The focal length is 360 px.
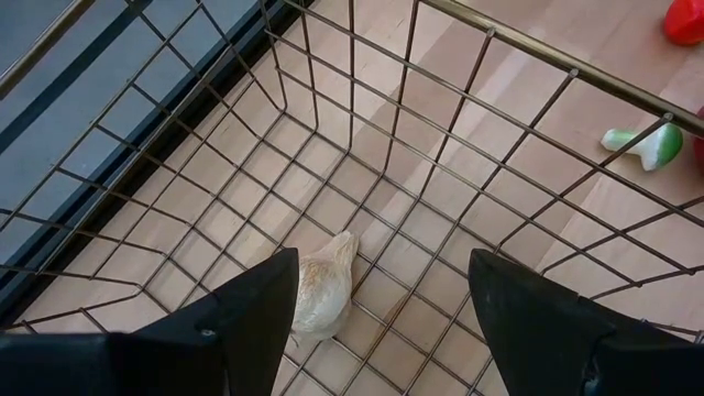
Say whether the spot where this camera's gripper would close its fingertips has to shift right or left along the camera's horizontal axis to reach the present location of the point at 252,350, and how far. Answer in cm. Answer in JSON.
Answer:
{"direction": "left", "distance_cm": 3.0}

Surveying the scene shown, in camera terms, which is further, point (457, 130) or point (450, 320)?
point (457, 130)

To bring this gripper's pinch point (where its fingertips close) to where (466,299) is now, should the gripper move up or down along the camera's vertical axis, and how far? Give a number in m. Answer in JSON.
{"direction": "down", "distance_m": 0.039}

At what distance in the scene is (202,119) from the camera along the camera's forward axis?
0.262m

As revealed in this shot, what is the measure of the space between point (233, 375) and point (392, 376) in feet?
0.556

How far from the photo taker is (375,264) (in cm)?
22.4

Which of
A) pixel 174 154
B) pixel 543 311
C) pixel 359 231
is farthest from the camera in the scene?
pixel 174 154

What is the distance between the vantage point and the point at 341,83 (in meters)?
0.259

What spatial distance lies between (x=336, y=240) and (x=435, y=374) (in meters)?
0.097

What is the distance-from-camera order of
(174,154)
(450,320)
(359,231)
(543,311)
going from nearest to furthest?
(543,311) → (450,320) → (359,231) → (174,154)

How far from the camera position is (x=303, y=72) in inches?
10.41

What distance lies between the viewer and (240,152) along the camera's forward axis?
253mm

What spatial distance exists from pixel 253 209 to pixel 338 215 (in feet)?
0.189

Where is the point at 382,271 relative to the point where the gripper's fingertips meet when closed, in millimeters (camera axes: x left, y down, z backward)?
(-7, 24, -112)

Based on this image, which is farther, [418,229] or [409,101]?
[409,101]

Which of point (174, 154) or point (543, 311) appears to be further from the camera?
point (174, 154)

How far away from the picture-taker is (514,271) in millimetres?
88

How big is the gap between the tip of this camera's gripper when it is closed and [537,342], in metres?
0.046

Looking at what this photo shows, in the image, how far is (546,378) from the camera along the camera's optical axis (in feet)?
0.236

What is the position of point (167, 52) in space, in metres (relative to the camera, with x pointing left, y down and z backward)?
(0.145, -0.116, -0.273)

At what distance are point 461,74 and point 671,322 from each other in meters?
0.196

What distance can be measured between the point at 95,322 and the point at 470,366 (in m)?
0.241

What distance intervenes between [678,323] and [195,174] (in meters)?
0.313

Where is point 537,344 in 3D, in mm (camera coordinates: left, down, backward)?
(-38, 30, -75)

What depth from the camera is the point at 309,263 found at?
0.191 meters

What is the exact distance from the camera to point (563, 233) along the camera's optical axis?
0.217 metres

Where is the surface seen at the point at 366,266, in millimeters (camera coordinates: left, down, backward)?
(-7, 41, -226)
